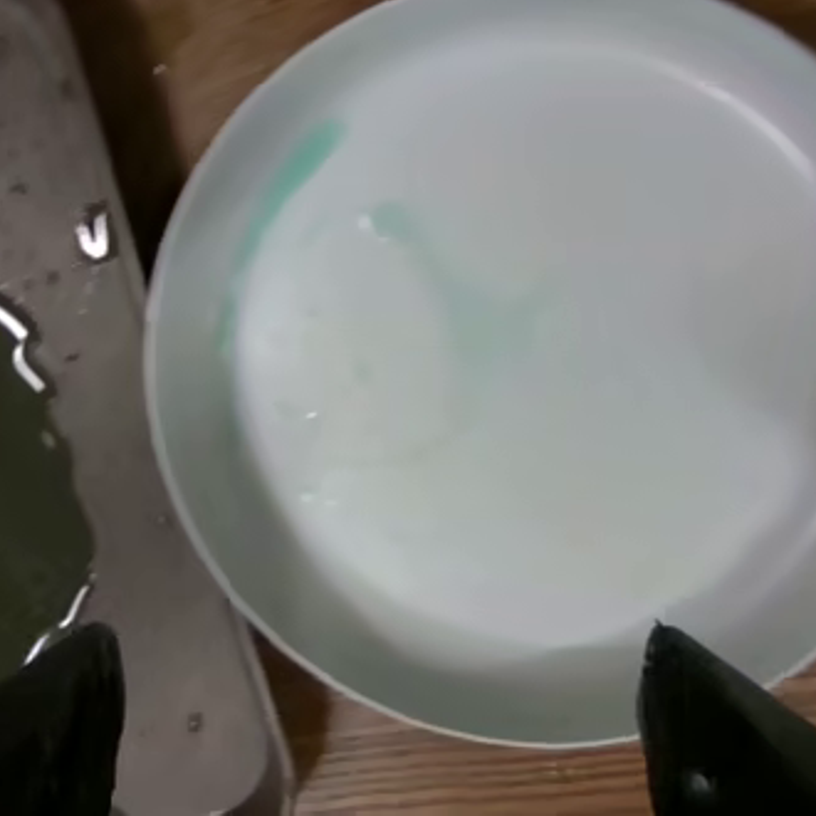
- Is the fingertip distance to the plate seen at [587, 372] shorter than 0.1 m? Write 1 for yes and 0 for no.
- 0
